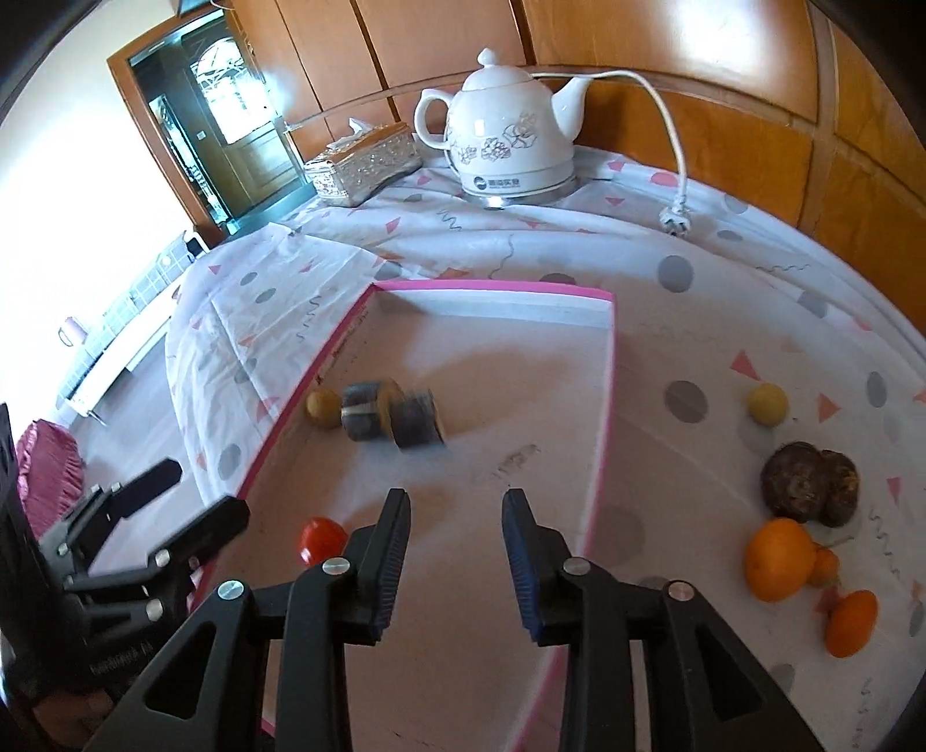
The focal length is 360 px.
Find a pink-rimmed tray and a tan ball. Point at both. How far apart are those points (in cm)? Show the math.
Pink-rimmed tray: pixel (515, 361), depth ≈ 22.2 cm
Tan ball: pixel (323, 403), depth ≈ 21.3 cm
Difference in the image plane ≈ 12.4 cm
Depth difference = 22.2 - 21.3 = 0.9 cm
Straight-line distance = √(difference in the image plane² + depth difference²) = √(12.4² + 0.9²) = 12.4 cm
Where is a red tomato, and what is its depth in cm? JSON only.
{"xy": [323, 539], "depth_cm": 15.9}
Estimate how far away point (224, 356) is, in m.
0.330
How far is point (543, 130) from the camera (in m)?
0.285
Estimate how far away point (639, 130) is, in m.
0.291
